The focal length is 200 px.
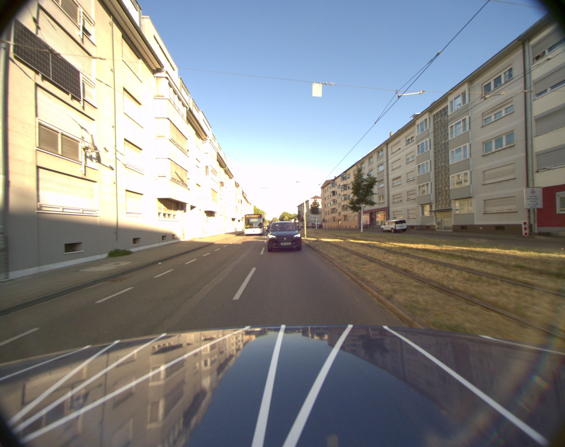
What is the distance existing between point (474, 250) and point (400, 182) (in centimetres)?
2668

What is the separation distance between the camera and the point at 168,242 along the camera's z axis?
584 inches

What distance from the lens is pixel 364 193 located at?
24131mm

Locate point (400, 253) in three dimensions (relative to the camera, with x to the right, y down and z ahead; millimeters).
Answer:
(5032, 1168, 8517)

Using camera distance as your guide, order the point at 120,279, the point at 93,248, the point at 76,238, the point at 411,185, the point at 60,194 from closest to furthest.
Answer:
the point at 120,279 < the point at 60,194 < the point at 76,238 < the point at 93,248 < the point at 411,185

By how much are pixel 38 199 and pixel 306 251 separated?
10.6m

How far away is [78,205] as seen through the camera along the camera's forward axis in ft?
25.8

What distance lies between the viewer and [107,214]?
9.19 meters

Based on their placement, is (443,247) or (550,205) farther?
(550,205)

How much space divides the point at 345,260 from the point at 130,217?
11.2 m

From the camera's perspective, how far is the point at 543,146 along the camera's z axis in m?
14.6

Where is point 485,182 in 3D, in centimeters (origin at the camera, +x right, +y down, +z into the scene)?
(1917, -413, 1882)

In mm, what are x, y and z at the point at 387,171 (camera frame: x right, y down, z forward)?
(18297, -9467, 34980)

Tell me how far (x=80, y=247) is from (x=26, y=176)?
9.61 feet

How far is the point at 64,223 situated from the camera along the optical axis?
7.24 metres

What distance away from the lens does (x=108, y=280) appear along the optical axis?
6095 millimetres

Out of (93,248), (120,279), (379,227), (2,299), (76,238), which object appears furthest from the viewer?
(379,227)

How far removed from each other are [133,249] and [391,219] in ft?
117

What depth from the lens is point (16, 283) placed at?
5730 mm

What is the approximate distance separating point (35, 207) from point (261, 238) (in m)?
16.5

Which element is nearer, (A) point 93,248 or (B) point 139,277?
(B) point 139,277

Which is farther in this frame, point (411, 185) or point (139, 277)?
point (411, 185)

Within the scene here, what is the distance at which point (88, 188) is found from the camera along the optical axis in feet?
27.5
